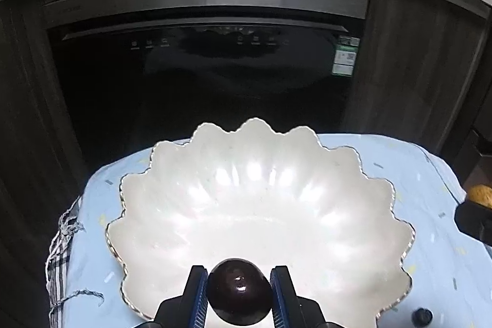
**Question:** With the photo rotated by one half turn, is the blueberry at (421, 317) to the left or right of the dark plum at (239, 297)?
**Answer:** left

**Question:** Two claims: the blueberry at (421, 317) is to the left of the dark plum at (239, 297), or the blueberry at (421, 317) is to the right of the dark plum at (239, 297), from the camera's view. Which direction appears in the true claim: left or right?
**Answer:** right

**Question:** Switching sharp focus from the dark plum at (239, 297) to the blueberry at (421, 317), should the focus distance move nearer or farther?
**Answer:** farther

